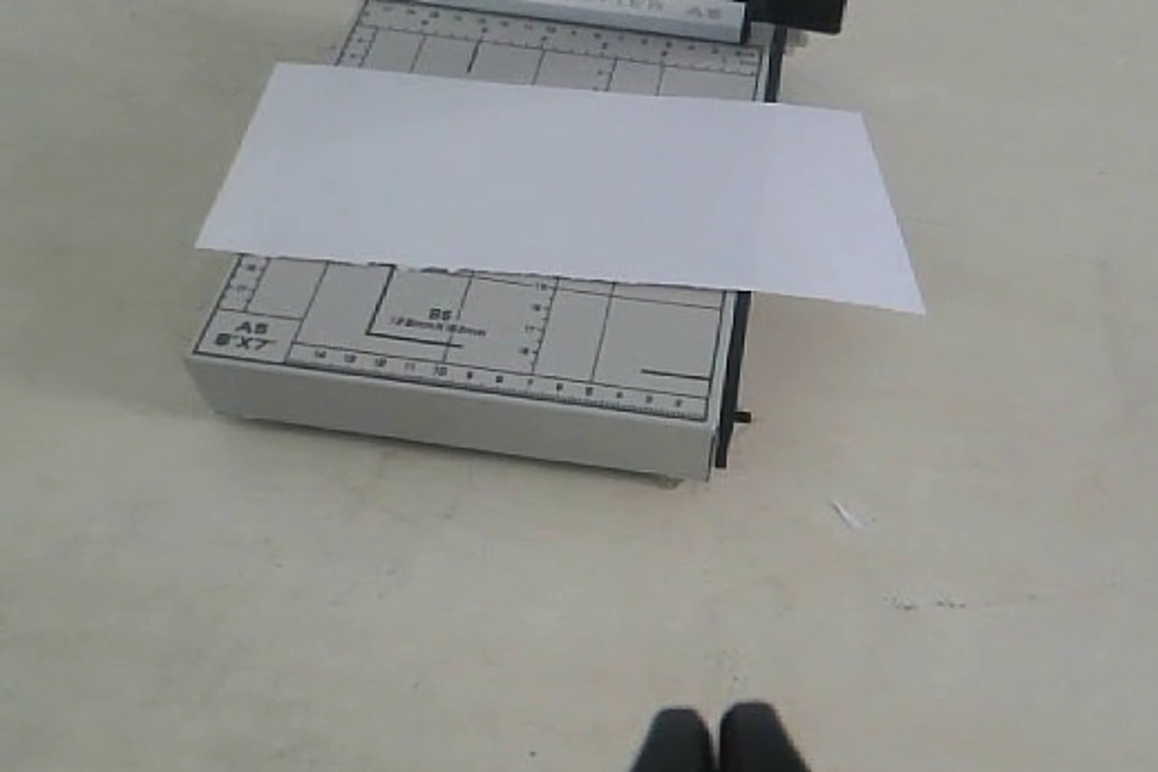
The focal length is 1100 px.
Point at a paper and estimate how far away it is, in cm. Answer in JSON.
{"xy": [365, 166], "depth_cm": 42.2}
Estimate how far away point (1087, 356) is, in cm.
43.7
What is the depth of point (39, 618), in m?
0.353
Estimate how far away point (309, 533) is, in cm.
37.5
